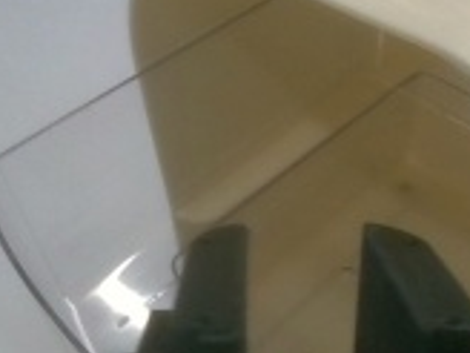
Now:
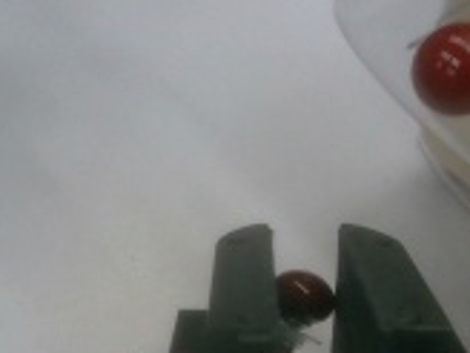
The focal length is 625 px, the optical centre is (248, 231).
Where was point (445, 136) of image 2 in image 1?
out of view
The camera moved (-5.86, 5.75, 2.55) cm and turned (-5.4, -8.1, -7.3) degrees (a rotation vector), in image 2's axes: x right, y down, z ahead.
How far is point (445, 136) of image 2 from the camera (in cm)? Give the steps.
In image 1: out of view, so can't triangulate
Estimated depth: about 14.7 cm
